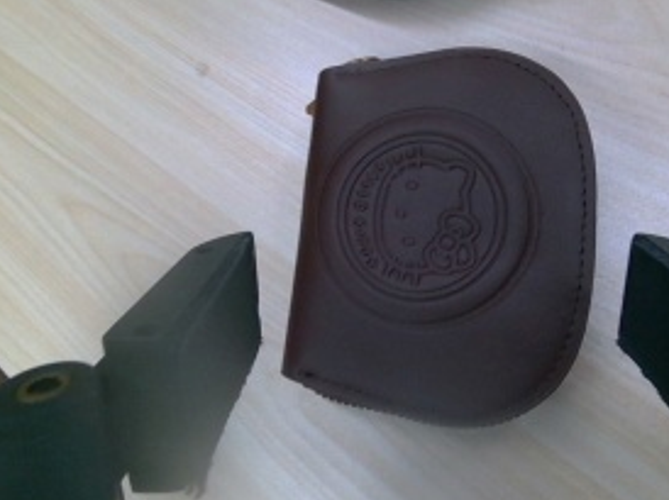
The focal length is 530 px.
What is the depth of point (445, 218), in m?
0.15
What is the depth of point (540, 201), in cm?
14.3
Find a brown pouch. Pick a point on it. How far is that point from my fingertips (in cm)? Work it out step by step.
Where the fingertips would meet: pixel (434, 262), depth ≈ 11.2 cm
Brown pouch: pixel (445, 264), depth ≈ 14.7 cm
Ahead = object depth − fingertip depth = 14.7 − 11.2 = 3.5 cm
Right of the fingertips ≈ 0.6 cm
Down from the fingertips ≈ 0.3 cm
Total distance = √(ahead² + right² + down²) = √(3.5² + 0.6² + 0.3²) = 3.6 cm
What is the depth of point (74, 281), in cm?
21.6
